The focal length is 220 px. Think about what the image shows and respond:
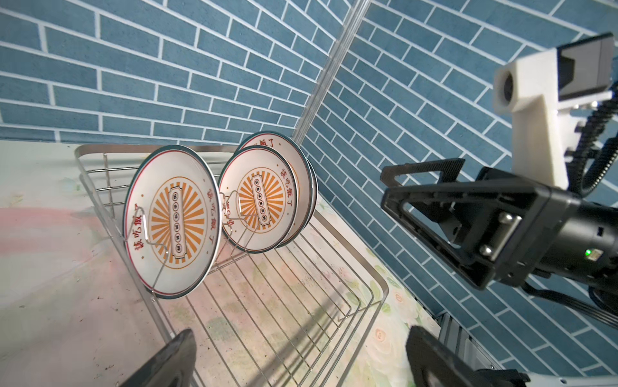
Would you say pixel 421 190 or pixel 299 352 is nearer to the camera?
pixel 421 190

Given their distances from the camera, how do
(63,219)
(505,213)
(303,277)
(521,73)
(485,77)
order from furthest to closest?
(485,77) → (303,277) → (63,219) → (521,73) → (505,213)

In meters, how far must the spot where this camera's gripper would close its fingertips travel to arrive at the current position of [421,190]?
0.099

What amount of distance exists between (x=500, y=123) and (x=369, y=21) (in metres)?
0.447

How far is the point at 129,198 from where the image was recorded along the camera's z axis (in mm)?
309

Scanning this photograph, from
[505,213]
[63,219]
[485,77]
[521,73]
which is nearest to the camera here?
[505,213]

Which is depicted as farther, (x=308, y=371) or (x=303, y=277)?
(x=303, y=277)

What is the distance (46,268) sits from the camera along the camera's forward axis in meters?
0.268

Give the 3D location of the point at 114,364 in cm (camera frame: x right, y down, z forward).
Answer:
(-20.6, 15.7, 23.8)

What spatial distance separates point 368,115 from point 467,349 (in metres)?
0.656

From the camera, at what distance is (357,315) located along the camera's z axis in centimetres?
45.4

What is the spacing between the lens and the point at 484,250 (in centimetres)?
11.9

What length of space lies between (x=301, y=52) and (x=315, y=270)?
575 millimetres

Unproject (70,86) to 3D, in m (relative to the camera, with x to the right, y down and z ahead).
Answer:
(-0.404, -0.207, 0.380)

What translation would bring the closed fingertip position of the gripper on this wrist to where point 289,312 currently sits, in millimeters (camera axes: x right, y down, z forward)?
(-18, 116, 290)

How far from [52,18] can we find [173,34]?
16.5 cm

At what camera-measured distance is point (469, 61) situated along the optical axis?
513 mm

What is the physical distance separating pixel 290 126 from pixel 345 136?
0.692ft

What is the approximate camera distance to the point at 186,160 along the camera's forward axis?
26.9 centimetres

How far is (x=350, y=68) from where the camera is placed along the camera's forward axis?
2.282 feet

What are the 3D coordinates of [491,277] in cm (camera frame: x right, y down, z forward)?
(10.6, 3.4, 12.0)

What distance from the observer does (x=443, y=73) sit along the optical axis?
1.794 feet

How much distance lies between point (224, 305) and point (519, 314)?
68.6cm

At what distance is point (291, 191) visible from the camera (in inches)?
14.35

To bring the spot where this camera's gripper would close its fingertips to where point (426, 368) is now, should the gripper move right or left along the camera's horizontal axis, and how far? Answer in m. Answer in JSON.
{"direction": "right", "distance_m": 0.046}

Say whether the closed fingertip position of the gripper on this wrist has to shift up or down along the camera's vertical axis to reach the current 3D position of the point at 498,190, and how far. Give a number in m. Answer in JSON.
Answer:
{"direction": "up", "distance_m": 0.061}

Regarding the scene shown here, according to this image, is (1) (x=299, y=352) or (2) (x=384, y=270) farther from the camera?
(2) (x=384, y=270)
